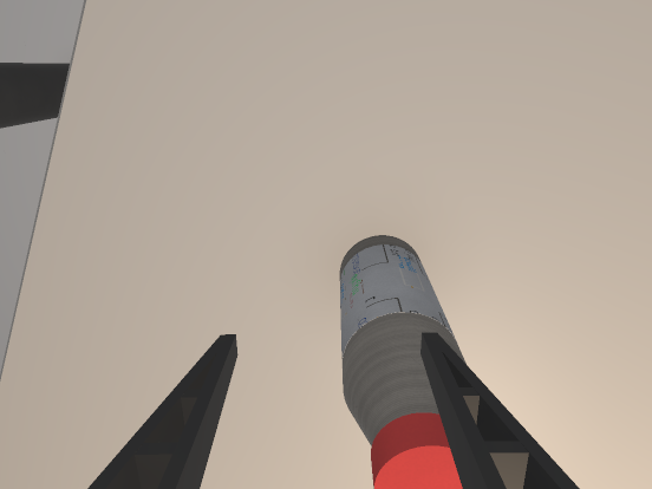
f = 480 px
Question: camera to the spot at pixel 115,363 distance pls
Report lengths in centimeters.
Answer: About 29.0 centimeters from the camera.

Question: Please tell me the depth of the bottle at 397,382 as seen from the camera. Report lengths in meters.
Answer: I'd say 0.150 meters.

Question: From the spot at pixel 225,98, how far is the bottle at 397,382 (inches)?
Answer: Roughly 6.3 inches in a straight line.

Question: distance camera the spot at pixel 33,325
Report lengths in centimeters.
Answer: I'd estimate 28.2 centimeters.

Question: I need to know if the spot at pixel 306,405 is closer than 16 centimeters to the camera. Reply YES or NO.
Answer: NO.

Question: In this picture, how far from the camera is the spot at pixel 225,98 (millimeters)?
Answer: Its depth is about 237 millimeters.

